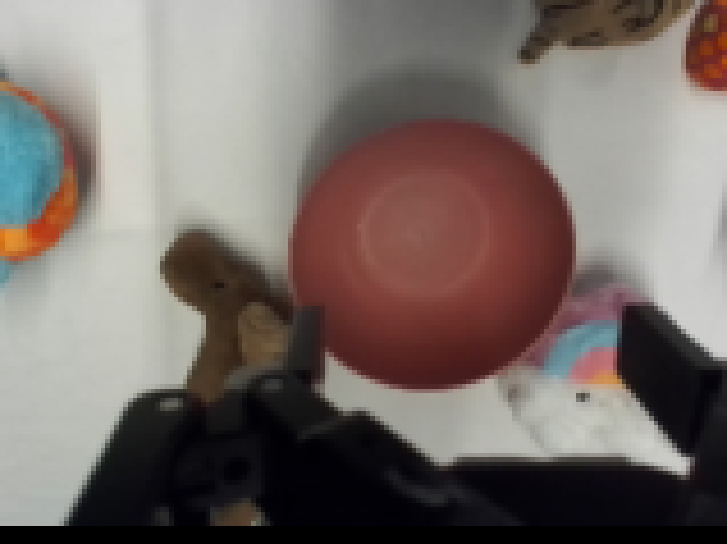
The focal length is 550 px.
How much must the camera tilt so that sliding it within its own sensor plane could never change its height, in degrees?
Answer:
20 deg.
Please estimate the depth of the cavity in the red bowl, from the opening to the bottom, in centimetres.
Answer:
5 centimetres.
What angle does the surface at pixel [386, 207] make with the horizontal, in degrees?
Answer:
3 deg.
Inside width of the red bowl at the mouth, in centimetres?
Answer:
16 centimetres.
